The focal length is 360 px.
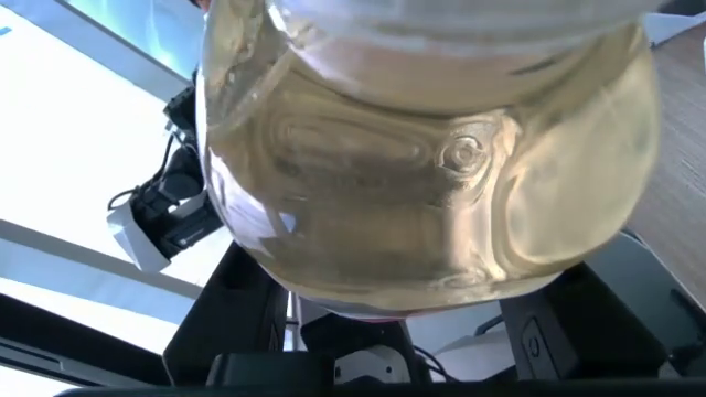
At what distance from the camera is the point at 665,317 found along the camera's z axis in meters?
0.772

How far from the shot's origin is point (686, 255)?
0.952ft

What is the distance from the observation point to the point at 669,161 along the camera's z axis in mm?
332

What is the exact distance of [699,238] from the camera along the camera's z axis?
0.290 meters

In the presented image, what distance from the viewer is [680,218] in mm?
305

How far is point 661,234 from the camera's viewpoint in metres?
0.309
